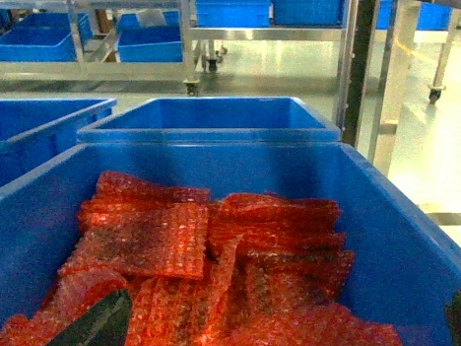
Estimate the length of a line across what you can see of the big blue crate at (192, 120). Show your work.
Physical size: about 34.8 cm
Edge pixels: (100, 120), (327, 120)
Size in the image = 327 - 100 = 227 px
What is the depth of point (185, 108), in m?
0.927
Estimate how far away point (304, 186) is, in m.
0.526
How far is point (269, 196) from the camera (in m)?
0.441
